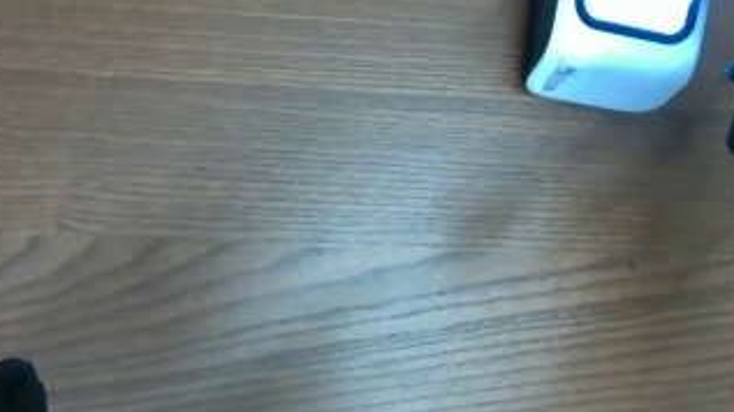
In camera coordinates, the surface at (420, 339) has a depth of 426 mm.
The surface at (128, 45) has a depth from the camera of 431 mm.
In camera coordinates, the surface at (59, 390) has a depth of 400 mm.
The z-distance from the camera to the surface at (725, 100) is 474 mm.
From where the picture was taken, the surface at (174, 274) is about 416 mm away.
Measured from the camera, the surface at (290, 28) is 444 mm away.
